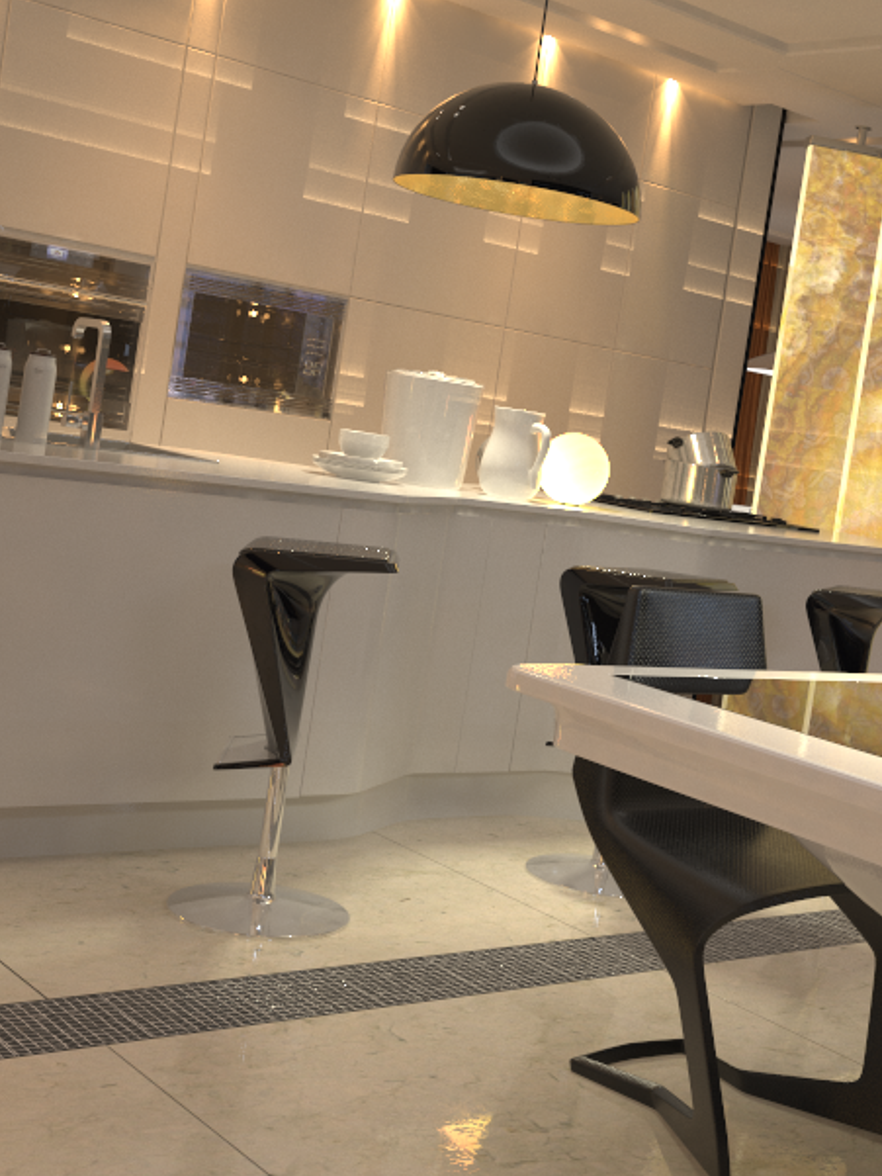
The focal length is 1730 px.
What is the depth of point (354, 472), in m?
4.73
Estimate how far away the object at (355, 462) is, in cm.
474.6
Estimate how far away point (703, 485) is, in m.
5.83
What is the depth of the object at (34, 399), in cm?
403.8
